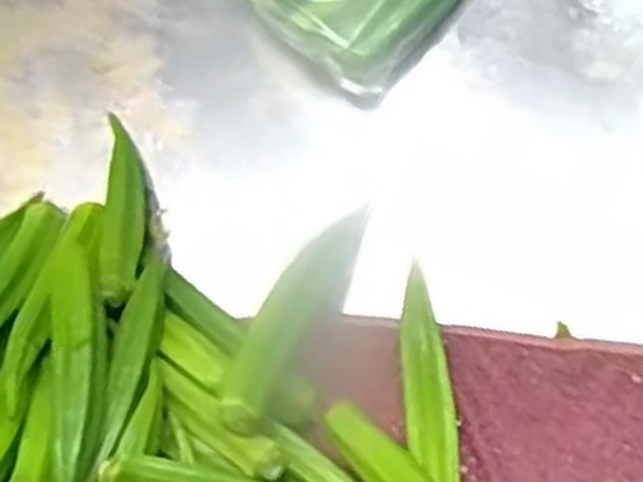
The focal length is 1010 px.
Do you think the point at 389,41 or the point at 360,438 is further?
the point at 389,41

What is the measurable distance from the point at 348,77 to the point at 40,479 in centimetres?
25.7

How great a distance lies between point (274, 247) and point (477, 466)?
0.594 ft

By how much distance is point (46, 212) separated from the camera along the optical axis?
531mm

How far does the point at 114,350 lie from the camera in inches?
18.53

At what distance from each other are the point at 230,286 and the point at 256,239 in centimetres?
3.1

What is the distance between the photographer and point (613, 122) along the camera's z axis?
552 millimetres

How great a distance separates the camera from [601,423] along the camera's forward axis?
0.476 meters

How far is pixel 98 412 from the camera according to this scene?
1.456ft

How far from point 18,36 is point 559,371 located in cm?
37.2

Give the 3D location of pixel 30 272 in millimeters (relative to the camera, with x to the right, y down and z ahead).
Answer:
(-140, 16, 501)

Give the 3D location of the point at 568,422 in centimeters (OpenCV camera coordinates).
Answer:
(12.0, 8.8, 47.9)

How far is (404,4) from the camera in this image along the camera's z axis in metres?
0.542

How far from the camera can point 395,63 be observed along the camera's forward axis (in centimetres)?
55.9

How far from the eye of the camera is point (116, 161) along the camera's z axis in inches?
22.28

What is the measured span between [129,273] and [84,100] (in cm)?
14.0

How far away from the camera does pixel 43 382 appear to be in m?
0.459

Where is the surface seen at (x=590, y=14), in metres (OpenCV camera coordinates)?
(0.155, -0.130, 0.571)

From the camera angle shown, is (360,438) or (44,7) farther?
(44,7)

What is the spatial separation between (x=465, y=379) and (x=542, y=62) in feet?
0.649

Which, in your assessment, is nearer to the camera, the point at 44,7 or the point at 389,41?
the point at 389,41

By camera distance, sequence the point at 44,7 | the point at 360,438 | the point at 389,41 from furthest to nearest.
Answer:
the point at 44,7 > the point at 389,41 > the point at 360,438

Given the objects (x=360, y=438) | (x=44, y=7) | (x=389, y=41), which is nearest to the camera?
(x=360, y=438)
